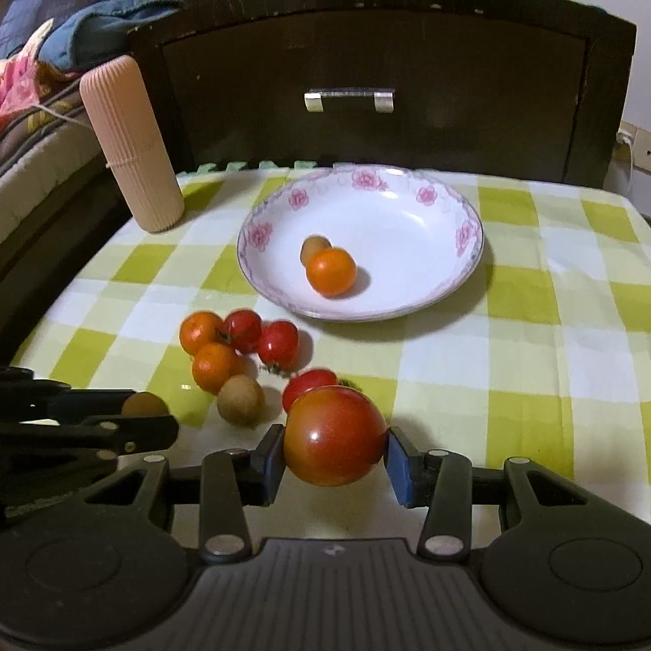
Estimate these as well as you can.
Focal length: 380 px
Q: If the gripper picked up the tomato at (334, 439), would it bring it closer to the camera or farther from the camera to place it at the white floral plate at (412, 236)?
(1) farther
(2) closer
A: (1) farther
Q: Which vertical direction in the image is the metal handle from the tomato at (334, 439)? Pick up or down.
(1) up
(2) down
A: (1) up
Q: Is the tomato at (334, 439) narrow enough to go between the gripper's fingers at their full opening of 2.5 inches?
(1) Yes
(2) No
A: (1) Yes
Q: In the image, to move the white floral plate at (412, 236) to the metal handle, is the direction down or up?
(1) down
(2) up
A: (2) up
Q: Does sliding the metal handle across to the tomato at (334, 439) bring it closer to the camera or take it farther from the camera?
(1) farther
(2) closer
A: (2) closer
